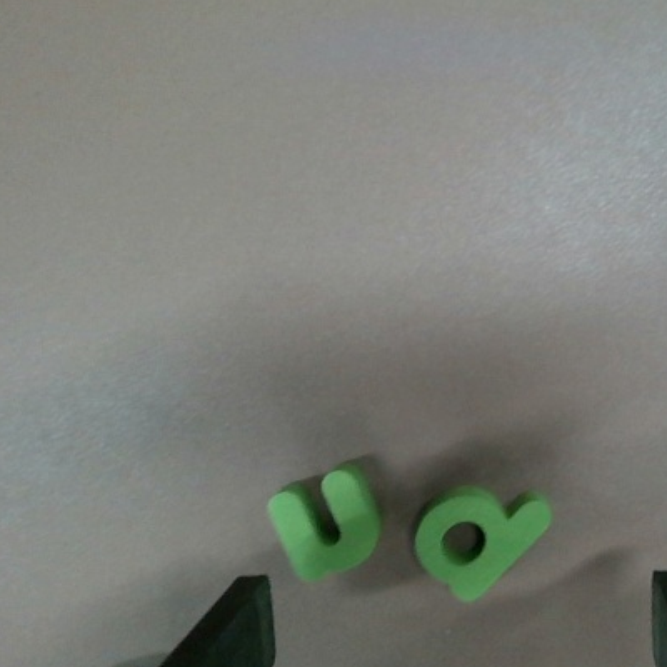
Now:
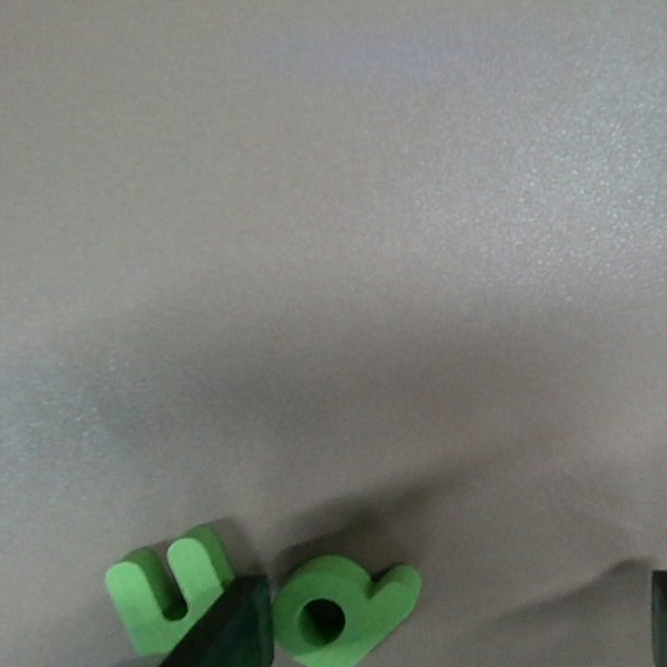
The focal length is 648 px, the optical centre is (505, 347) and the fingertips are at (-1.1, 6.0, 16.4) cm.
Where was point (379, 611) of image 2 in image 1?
[518, 529]
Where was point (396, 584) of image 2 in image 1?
[533, 503]
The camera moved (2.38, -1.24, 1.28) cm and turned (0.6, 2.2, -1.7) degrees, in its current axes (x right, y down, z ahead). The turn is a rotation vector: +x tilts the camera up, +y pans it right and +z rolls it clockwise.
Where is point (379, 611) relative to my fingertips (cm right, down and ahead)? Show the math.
Same point in image 1: (518, 529)
Lens distortion: small
Without the rotation = (518, 529) rotated by (-0.6, -2.2, 1.7) degrees = (488, 536)
Disparity in x = 488 − 379 = 109 px
Pixels from centre = 488 − 505 = -17 px
Depth = (focal length × move right − pixels from centre × move ahead) ÷ disparity = (648 × 2.38 − (-17) × 1.28) ÷ 109 = (1542.24 − (-21.76)) ÷ 109 = 1564 ÷ 109 = 14.3 cm
Right of the camera = (x − centre x) × depth ÷ focal length = (379 − 505) × 14.3 ÷ 648 = -2.8 cm
Down from the camera = (y − centre y) × depth ÷ focal length = (611 − 347) × 14.3 ÷ 648 = 5.8 cm
From the fingertips = (right, down, depth) − fingertips = (-2.8, 5.8, 14.3) − (-1.1, 6.0, 16.4) = (-1.7, -0.2, -2.1) cm
If I closed now, would that point be between the fingertips? yes
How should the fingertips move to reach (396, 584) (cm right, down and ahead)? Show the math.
Same point in image 1: (533, 503)
Lens distortion: small
Without the rotation = (533, 503) rotated by (-0.6, -2.2, 1.7) degrees = (503, 510)
Disparity in x = 503 − 396 = 107 px
Pixels from centre = 503 − 505 = -2 px
Depth = (focal length × move right − pixels from centre × move ahead) ÷ disparity = (648 × 2.38 − (-2) × 1.28) ÷ 107 = (1542.24 − (-2.56)) ÷ 107 = 1544.8 ÷ 107 = 14.4 cm
Right of the camera = (x − centre x) × depth ÷ focal length = (396 − 505) × 14.4 ÷ 648 = -2.4 cm
Down from the camera = (y − centre y) × depth ÷ focal length = (584 − 347) × 14.4 ÷ 648 = 5.3 cm
From the fingertips = (right, down, depth) − fingertips = (-2.4, 5.3, 14.4) − (-1.1, 6.0, 16.4) = (-1.3, -0.7, -2.0) cm
If I closed now, would that point be between the fingertips? yes
